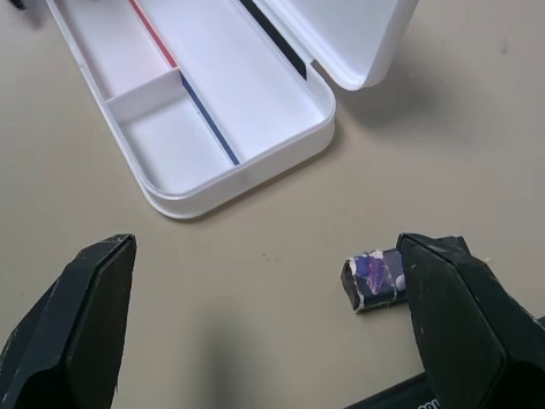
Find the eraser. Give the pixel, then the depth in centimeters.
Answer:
[374,279], 15.4 centimeters

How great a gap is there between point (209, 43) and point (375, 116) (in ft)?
0.28

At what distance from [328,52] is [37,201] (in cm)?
13.6

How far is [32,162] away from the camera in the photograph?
0.19 metres

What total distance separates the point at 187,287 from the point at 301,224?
49 mm

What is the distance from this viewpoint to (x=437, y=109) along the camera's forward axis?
20.4cm

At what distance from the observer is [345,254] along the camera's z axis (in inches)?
6.70

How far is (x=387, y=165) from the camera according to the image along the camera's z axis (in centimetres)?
18.8

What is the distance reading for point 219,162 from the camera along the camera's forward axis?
185 mm

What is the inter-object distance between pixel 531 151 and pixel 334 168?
0.254 feet

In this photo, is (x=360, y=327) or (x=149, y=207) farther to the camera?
(x=149, y=207)

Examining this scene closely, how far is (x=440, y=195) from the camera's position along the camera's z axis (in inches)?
7.13

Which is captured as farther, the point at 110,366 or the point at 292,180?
the point at 292,180

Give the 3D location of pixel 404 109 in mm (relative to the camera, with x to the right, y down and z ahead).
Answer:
(57, -41, 204)

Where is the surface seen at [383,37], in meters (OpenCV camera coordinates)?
(0.038, -0.058, 0.163)

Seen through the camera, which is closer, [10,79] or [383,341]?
[383,341]

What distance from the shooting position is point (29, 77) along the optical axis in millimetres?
219

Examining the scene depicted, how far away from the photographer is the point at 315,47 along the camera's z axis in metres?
0.19
